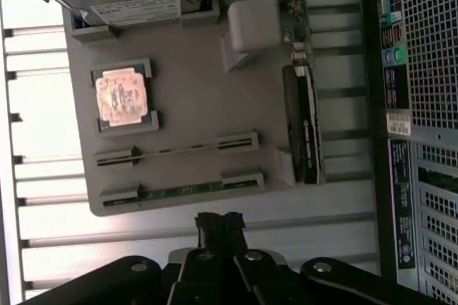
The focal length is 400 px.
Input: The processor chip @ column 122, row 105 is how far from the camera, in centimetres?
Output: 35.0 centimetres
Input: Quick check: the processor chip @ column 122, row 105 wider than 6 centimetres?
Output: no
